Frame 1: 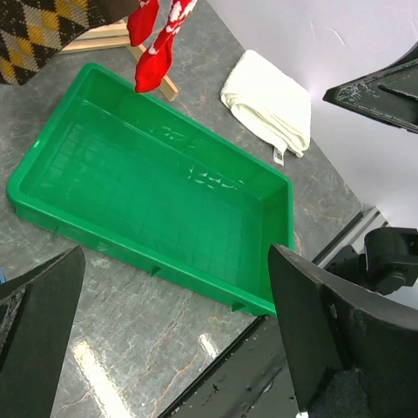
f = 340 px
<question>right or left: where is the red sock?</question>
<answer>left</answer>
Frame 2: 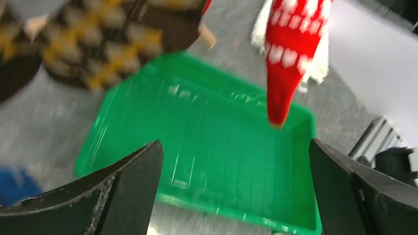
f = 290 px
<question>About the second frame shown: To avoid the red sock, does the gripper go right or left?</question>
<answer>left</answer>
